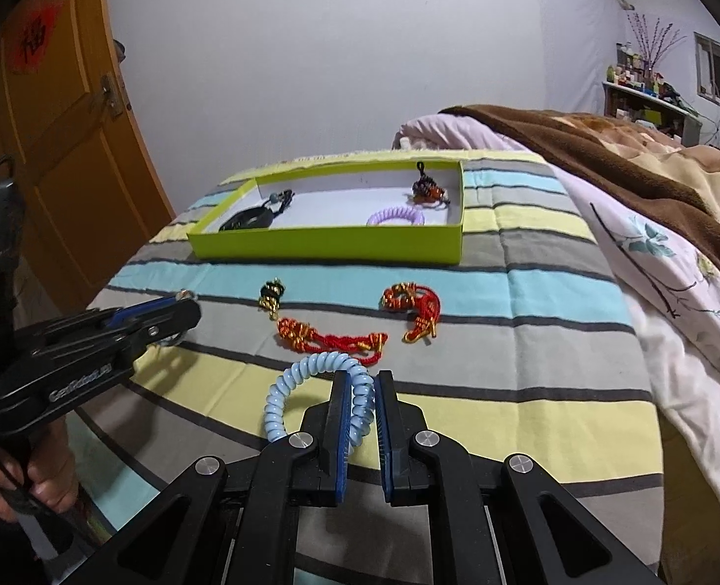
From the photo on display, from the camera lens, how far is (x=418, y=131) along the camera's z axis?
669 millimetres

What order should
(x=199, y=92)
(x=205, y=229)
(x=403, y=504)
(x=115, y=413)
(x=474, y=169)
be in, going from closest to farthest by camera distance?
(x=403, y=504), (x=115, y=413), (x=205, y=229), (x=474, y=169), (x=199, y=92)

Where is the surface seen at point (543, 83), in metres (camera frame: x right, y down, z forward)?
(1.058, -1.228, 1.208)

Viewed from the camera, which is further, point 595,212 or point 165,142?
point 165,142

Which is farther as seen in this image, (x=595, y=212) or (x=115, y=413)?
(x=595, y=212)

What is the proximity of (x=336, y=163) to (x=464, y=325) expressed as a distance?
375 mm

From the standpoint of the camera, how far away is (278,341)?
0.646ft

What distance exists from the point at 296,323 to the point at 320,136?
1272 mm

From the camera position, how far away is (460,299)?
0.196 meters

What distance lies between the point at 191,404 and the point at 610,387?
25.6 cm

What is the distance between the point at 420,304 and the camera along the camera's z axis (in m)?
0.187

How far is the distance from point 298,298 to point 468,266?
131 mm

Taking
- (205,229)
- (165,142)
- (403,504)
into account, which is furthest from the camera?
(165,142)

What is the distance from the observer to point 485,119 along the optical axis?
1.867 ft

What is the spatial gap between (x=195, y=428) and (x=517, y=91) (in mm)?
1880

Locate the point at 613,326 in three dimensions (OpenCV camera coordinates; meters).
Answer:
(0.168, 0.020, 0.148)

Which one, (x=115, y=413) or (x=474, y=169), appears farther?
(x=474, y=169)

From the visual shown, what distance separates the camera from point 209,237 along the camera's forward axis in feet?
0.907

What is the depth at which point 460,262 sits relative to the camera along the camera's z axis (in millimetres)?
223

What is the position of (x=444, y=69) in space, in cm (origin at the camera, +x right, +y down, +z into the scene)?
(40.1, -106.8, 112.3)

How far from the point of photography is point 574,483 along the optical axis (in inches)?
3.65

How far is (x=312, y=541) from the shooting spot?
0.325 ft

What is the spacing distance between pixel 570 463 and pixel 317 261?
23.3cm
